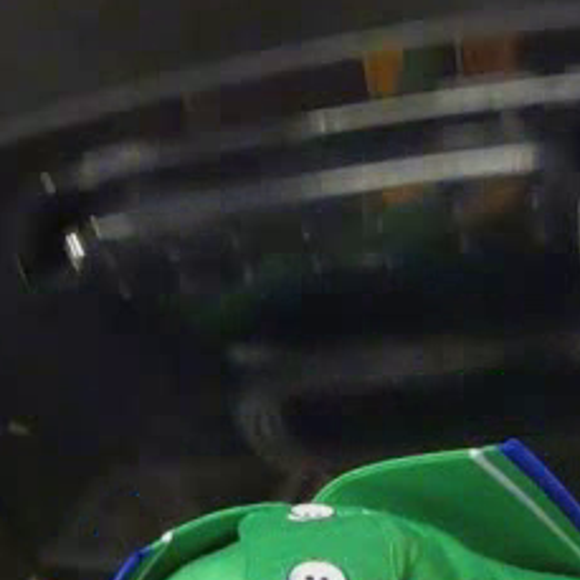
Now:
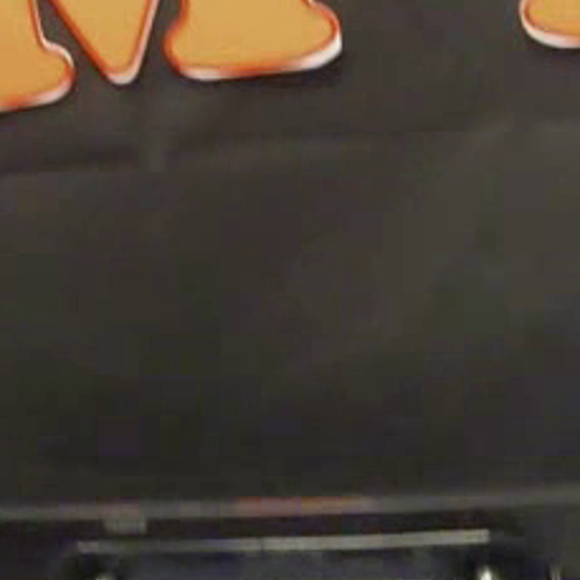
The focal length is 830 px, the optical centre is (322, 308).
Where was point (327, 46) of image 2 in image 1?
out of view
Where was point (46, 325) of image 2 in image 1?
[107, 88]
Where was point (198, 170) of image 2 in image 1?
out of view
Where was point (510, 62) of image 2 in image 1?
out of view
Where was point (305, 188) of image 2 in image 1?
out of view
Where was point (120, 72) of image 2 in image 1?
out of view
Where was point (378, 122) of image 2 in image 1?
out of view
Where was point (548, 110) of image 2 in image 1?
out of view
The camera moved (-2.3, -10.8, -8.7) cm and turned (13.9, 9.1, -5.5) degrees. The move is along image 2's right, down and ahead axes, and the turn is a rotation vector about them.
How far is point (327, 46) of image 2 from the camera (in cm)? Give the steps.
Match in image 1: out of view, so can't triangulate
Depth by eye ≈ 70.3 cm
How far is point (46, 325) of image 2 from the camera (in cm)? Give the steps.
Match in image 1: (107, 88)
Lens distortion: too large to triangulate
Depth by eye ≈ 86.9 cm
